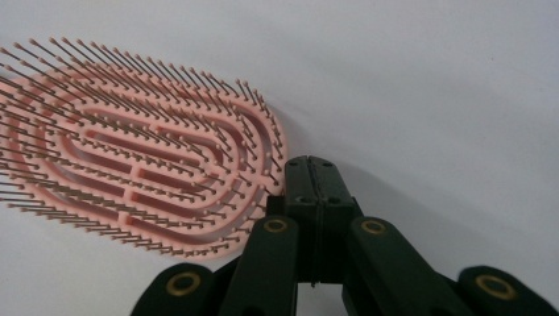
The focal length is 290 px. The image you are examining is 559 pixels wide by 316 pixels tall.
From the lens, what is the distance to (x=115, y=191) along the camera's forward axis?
0.122 m

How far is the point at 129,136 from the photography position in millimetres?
122

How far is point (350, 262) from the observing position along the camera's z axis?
0.071 m

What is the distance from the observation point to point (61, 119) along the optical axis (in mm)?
123

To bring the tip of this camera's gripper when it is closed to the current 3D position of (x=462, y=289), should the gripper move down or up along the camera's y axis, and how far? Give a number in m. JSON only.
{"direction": "down", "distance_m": 0.019}

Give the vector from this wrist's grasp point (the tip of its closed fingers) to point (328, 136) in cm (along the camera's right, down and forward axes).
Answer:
(1.5, -1.7, 2.3)

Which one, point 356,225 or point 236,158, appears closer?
point 356,225

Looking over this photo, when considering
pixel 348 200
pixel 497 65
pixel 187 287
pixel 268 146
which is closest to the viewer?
pixel 187 287

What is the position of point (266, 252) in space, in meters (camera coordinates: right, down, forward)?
(-0.003, 0.020, 0.060)

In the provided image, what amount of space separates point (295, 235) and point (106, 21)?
0.514ft

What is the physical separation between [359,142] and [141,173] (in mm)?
98

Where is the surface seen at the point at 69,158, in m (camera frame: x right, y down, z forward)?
(-0.091, 0.000, 0.124)

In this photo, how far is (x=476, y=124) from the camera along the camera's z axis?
0.130 meters

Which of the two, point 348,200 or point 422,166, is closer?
point 348,200

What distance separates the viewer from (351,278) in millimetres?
70

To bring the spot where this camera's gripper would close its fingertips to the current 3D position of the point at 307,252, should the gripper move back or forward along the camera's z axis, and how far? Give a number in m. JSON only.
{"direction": "back", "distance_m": 0.038}

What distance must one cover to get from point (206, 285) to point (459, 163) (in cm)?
12.2

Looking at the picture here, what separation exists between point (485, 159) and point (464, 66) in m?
0.045

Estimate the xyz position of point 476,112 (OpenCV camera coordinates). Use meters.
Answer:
(0.091, -0.021, 0.131)

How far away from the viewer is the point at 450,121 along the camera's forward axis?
131mm

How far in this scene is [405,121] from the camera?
0.435 feet

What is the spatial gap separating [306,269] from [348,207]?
0.020 meters

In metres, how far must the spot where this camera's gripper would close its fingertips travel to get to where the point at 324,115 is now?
0.038

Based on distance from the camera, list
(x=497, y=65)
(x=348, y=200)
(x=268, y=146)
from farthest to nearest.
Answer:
(x=497, y=65)
(x=268, y=146)
(x=348, y=200)

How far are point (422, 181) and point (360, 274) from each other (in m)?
0.082

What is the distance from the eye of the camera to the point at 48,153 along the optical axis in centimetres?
12.3

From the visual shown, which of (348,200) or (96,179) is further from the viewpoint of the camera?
(96,179)
